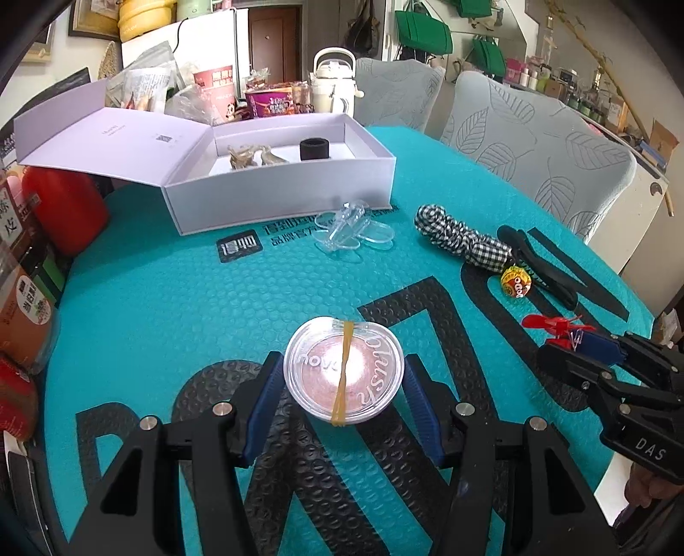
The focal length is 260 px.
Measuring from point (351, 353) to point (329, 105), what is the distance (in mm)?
496

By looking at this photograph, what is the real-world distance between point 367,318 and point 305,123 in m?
0.347

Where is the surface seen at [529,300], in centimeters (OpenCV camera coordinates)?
(16.4, 1.0, 18.6)

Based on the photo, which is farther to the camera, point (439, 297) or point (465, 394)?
point (439, 297)

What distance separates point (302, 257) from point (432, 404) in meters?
0.156

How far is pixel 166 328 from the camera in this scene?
0.517ft

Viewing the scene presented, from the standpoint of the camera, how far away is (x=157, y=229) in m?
0.236

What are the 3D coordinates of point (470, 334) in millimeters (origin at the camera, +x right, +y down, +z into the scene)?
(90, 31, 164)

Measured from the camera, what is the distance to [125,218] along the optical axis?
0.844 ft

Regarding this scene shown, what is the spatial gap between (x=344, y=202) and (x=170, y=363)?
20.5 centimetres

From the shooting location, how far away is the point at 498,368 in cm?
14.6

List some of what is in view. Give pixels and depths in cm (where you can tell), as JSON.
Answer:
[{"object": "black ring", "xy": [314, 149]}, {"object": "pale clip", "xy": [250, 156], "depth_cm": 27.1}, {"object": "desk", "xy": [171, 300], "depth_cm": 17.4}, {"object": "round blush compact", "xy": [370, 378], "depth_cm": 10.9}]

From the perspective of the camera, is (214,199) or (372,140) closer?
(214,199)

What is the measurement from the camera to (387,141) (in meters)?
0.405

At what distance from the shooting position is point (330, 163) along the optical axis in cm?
21.3

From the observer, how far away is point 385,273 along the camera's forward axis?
0.199 meters

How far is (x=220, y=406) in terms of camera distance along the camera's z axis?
0.250ft

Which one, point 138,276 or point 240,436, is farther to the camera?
point 138,276
